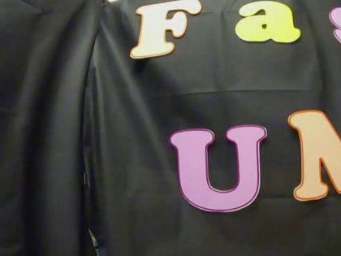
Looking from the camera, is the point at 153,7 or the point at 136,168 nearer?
the point at 136,168

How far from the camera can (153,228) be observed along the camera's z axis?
2.223ft

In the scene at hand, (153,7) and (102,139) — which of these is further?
(153,7)

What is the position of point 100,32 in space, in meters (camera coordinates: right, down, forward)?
(-0.264, -0.404, 0.885)

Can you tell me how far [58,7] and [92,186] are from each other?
70.7cm

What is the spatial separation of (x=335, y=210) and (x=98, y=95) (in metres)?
0.780

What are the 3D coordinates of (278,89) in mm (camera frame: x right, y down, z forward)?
(288, -128, 660)

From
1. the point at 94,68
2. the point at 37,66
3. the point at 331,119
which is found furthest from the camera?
the point at 94,68

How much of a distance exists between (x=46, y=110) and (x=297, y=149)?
706 millimetres

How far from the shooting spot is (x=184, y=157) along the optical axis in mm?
703

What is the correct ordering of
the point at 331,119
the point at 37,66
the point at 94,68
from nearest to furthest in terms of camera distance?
1. the point at 331,119
2. the point at 37,66
3. the point at 94,68

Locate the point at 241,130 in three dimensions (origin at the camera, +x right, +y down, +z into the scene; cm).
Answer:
(18.6, 0.5, 66.5)

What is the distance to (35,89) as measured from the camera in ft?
2.188

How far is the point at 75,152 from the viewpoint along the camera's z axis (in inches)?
29.15

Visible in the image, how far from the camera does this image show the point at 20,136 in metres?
0.598

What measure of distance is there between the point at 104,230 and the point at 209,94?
545mm

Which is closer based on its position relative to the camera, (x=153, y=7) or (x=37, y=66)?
(x=37, y=66)

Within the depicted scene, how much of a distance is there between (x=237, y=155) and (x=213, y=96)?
0.196 metres

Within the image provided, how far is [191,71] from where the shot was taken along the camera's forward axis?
0.755 meters

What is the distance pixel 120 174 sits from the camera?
2.401ft

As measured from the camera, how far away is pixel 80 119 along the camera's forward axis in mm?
780

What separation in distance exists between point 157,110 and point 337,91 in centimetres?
51.8

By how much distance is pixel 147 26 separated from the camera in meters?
0.857
